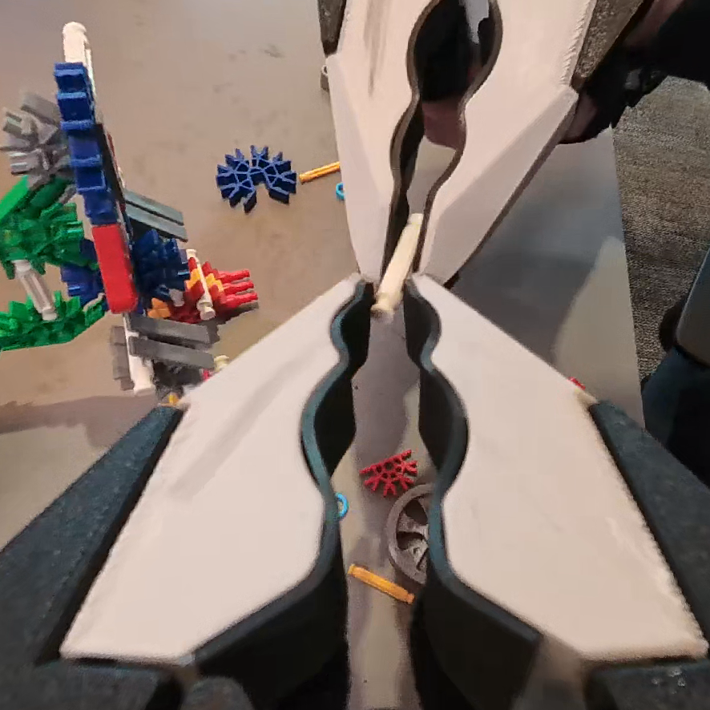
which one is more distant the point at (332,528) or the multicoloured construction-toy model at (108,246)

The multicoloured construction-toy model at (108,246).

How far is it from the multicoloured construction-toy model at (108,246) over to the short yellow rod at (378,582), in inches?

Approx. 5.7 in.

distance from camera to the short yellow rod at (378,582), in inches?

Approx. 9.2 in.

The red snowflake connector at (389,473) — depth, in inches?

Approx. 9.9 in.

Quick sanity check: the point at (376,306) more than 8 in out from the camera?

No.

